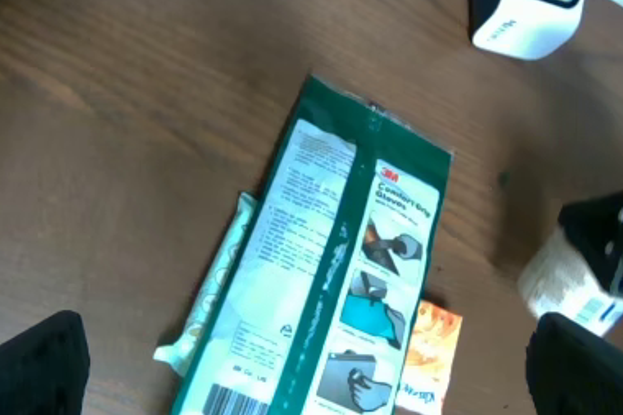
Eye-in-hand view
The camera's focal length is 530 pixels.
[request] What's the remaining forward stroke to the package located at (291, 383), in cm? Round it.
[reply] 16
